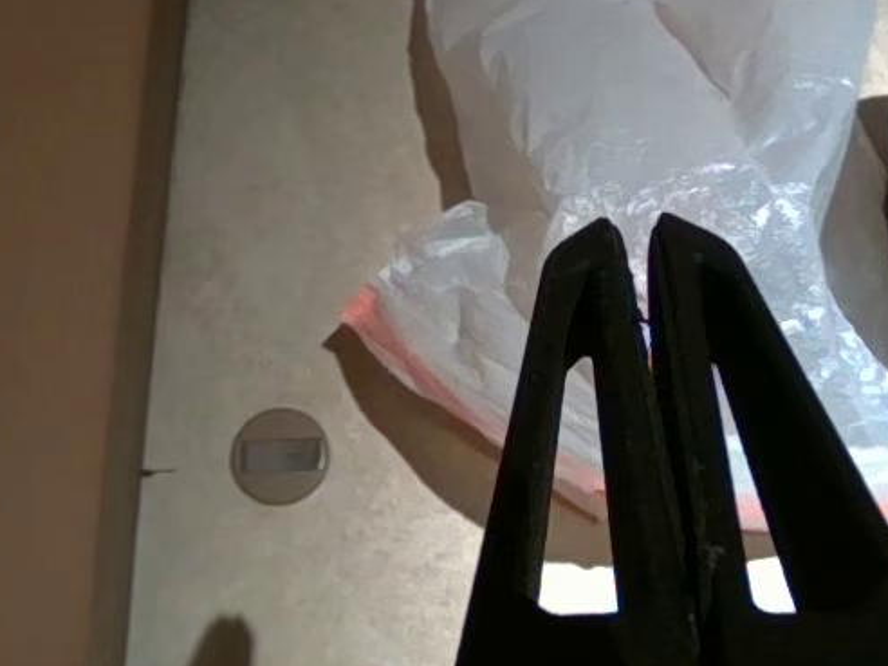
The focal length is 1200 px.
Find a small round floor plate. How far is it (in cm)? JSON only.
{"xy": [280, 455], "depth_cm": 76.4}
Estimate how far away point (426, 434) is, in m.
0.78
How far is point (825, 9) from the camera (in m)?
0.69
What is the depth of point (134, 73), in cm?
74.0
